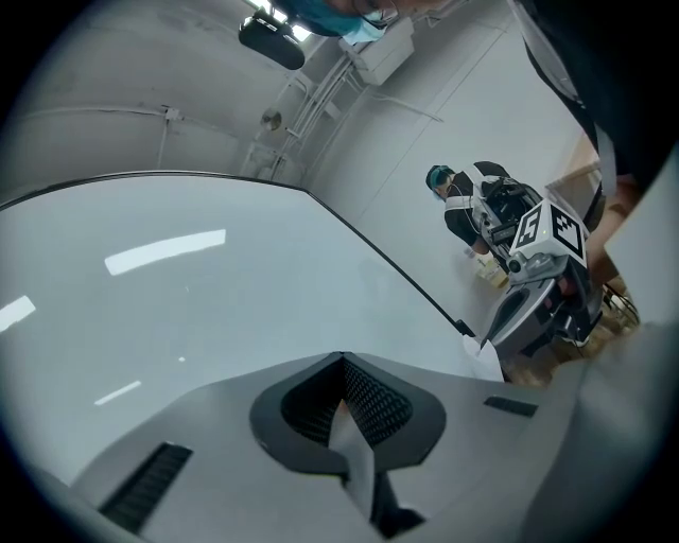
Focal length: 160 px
[INFO] camera range to point 435,282: 5.4 feet
[INFO] extra depth of point 434,284 over point 307,348: 5.0 feet
[INFO] spatial distance point 313,136 to point 447,232: 6.4 feet
